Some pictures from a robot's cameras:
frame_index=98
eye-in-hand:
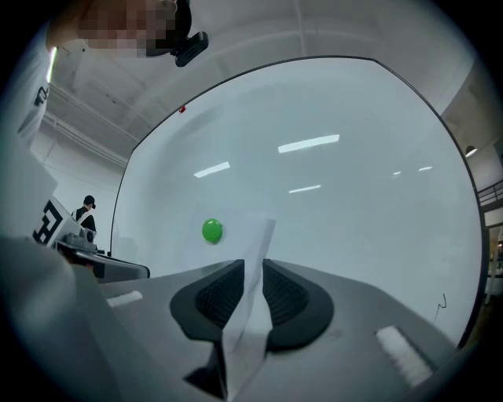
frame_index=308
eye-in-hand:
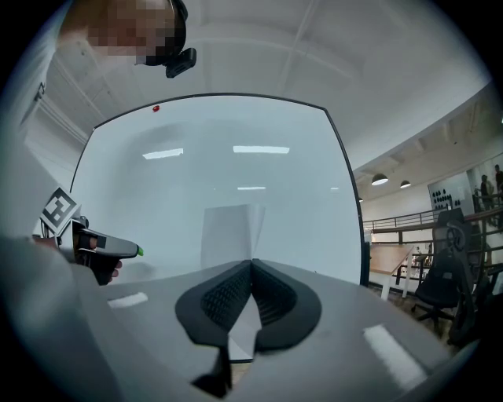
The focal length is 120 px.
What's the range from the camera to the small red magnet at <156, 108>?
314 mm
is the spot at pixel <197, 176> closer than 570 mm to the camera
Yep
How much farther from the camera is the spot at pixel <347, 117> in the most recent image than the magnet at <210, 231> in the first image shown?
1642 mm
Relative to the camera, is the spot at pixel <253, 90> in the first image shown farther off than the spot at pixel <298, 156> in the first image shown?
Yep
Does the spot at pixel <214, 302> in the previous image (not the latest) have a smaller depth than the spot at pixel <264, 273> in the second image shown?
Yep
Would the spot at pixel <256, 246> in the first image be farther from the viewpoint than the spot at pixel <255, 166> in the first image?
Nope
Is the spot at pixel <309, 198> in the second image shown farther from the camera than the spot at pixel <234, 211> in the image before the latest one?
Yep
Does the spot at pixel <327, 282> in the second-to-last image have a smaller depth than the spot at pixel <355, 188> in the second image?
Yep
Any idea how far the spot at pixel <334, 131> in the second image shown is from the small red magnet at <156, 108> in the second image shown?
708 mm
